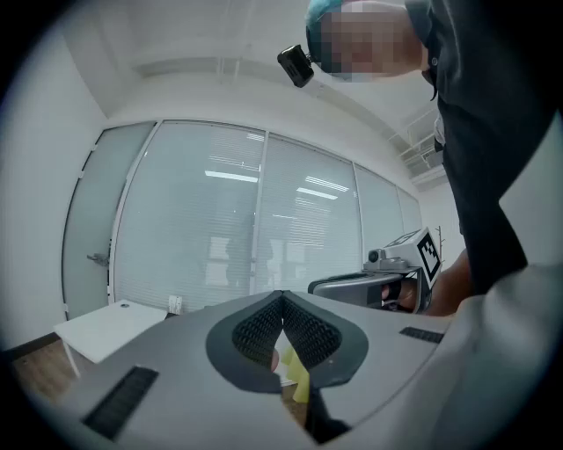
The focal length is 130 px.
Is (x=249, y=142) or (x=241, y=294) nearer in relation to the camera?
(x=241, y=294)

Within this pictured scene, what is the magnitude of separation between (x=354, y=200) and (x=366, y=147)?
3.364ft

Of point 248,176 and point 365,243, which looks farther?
point 365,243

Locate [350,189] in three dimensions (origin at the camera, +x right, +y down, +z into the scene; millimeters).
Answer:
(727, -398, 1279)

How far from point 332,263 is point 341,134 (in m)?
1.587

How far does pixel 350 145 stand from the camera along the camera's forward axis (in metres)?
1.426

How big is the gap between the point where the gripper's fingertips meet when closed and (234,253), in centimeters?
83.5

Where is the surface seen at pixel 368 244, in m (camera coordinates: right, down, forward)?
(0.883, 0.181, 1.209)

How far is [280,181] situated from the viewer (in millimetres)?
1045

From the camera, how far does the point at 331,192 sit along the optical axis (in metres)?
1.184

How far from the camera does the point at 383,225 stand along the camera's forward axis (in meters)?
1.339

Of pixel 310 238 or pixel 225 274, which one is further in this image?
pixel 310 238

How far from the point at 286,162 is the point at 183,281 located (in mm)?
1225

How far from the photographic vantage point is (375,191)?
4.625 feet

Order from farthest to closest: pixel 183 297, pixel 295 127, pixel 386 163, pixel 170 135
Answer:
1. pixel 386 163
2. pixel 295 127
3. pixel 170 135
4. pixel 183 297

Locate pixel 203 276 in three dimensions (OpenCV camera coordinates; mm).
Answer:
(-519, 330, 784)

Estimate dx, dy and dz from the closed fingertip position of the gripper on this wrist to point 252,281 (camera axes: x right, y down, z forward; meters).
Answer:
(-0.205, 0.315, 0.735)

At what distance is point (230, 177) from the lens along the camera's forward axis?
36.77 inches

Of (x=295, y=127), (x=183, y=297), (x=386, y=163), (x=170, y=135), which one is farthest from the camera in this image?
(x=386, y=163)

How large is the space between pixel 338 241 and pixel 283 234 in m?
0.506

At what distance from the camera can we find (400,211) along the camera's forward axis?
1.541 m

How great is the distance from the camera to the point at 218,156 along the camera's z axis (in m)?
0.924

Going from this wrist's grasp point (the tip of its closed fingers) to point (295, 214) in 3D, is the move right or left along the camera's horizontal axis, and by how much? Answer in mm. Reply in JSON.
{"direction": "right", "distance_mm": 99}

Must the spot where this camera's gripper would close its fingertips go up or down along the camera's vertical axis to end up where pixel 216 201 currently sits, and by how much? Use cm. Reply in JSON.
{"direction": "up", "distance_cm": 23.4}

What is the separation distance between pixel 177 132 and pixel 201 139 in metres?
0.261

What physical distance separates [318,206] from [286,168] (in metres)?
0.437

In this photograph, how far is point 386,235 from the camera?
1.330m
